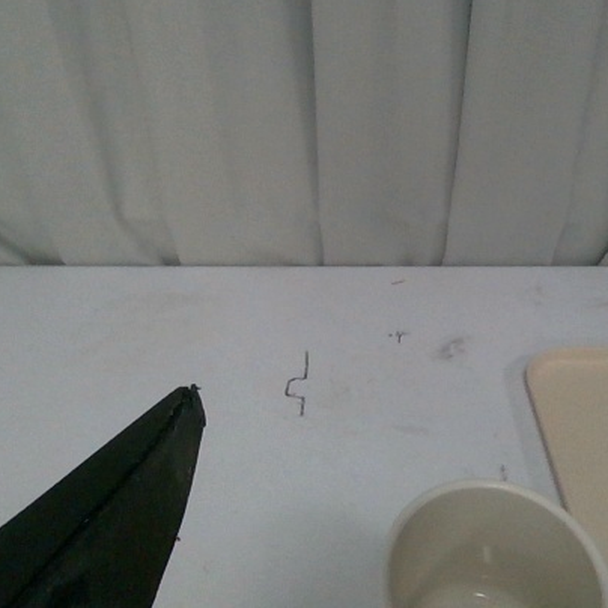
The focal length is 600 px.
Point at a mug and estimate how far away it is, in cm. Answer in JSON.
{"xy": [477, 544], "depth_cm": 30.3}
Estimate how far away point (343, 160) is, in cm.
52.6
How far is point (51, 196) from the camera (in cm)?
55.4
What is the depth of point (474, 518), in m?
0.295
